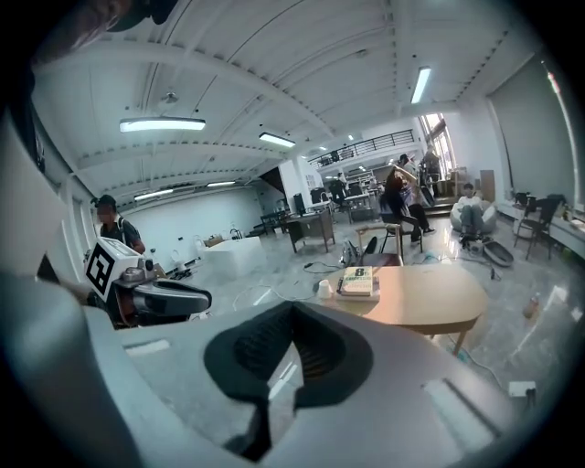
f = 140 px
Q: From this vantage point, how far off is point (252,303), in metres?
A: approximately 1.662 metres
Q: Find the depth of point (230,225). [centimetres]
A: approximately 570.9 centimetres
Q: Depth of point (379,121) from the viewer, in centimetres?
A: approximately 274.9 centimetres
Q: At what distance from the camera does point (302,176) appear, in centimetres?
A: approximately 467.3 centimetres
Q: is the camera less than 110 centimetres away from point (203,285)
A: nope
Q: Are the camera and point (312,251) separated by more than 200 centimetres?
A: yep
